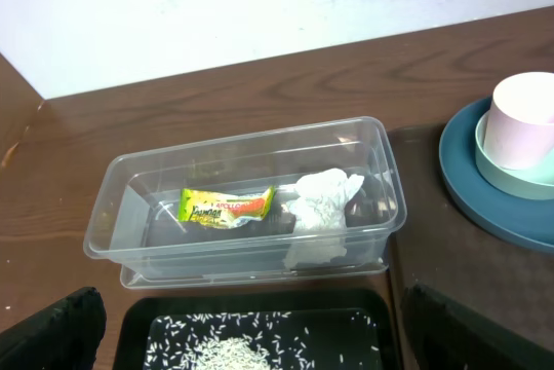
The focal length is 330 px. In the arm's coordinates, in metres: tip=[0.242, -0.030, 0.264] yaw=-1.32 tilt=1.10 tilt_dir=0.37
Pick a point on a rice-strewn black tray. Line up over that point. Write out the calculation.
Rice-strewn black tray: at (343, 317)
Where the gripper would land: below the picture
Gap right in the picture ≈ 0.039 m
Gap up in the picture ≈ 0.063 m
Picture right, in the arm's axes = (cos(yaw), sin(yaw)) = (cos(-1.32), sin(-1.32)) = (0.248, -0.969)
Picture up, in the arm's axes = (-sin(yaw), cos(yaw)) = (0.969, 0.248)
Move = gap right × picture right + gap up × picture up = 0.039 × (0.248, -0.969) + 0.063 × (0.969, 0.248) = (0.071, -0.022) m
Target = tip + move = (0.242, -0.030) + (0.071, -0.022) = (0.313, -0.052) m
Length of the move = √(0.071² + (-0.022)²) = 0.074 m
Already lined up (within 0.02 m)? 0.074 ≥ 0.02, so no
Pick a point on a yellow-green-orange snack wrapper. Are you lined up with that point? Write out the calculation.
Yellow-green-orange snack wrapper: at (222, 211)
Where the gripper would land: below the picture
Gap right in the picture ≈ -0.091 m
Gap up in the picture ≈ 0.193 m
Picture right, in the arm's axes = (cos(yaw), sin(yaw)) = (cos(-1.32), sin(-1.32)) = (0.248, -0.969)
Picture up, in the arm's axes = (-sin(yaw), cos(yaw)) = (0.969, 0.248)
Move = gap right × picture right + gap up × picture up = -0.091 × (0.248, -0.969) + 0.193 × (0.969, 0.248) = (0.164, 0.136) m
Target = tip + move = (0.242, -0.030) + (0.164, 0.136) = (0.406, 0.106) m
Length of the move = √(0.164² + 0.136²) = 0.213 m
Lined up (within 0.02 m)? 0.213 ≥ 0.02, so no
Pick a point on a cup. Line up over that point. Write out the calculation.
Cup: at (522, 98)
Where the gripper would land: below the picture
Gap right in the picture ≈ 0.247 m
Gap up in the picture ≈ 0.245 m
Picture right, in the arm's axes = (cos(yaw), sin(yaw)) = (cos(-1.32), sin(-1.32)) = (0.248, -0.969)
Picture up, in the arm's axes = (-sin(yaw), cos(yaw)) = (0.969, 0.248)
Move = gap right × picture right + gap up × picture up = 0.247 × (0.248, -0.969) + 0.245 × (0.969, 0.248) = (0.299, -0.179) m
Target = tip + move = (0.242, -0.030) + (0.299, -0.179) = (0.541, -0.209) m
Length of the move = √(0.299² + (-0.179)²) = 0.348 m
Already lined up (within 0.02 m)? 0.348 ≥ 0.02, so no
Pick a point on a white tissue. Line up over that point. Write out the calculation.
White tissue: at (326, 189)
Where the gripper would land: below the picture
Gap right in the picture ≈ 0.040 m
Gap up in the picture ≈ 0.197 m
Picture right, in the arm's axes = (cos(yaw), sin(yaw)) = (cos(-1.32), sin(-1.32)) = (0.248, -0.969)
Picture up, in the arm's axes = (-sin(yaw), cos(yaw)) = (0.969, 0.248)
Move = gap right × picture right + gap up × picture up = 0.040 × (0.248, -0.969) + 0.197 × (0.969, 0.248) = (0.201, 0.010) m
Target = tip + move = (0.242, -0.030) + (0.201, 0.010) = (0.443, -0.020) m
Length of the move = √(0.201² + 0.010²) = 0.201 m
Already lined up (within 0.02 m)? 0.201 ≥ 0.02, so no
